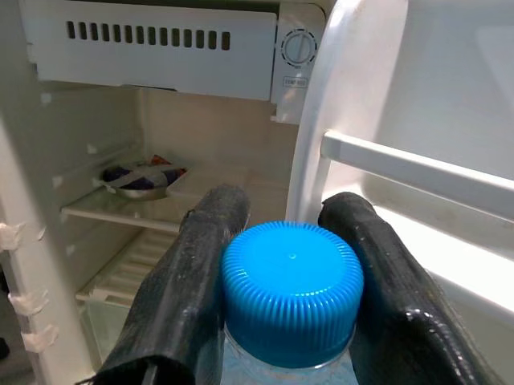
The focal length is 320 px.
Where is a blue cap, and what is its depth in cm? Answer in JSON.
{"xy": [291, 291], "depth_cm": 6.0}
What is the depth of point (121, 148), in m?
0.648
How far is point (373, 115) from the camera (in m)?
0.187
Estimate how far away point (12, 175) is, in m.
0.431
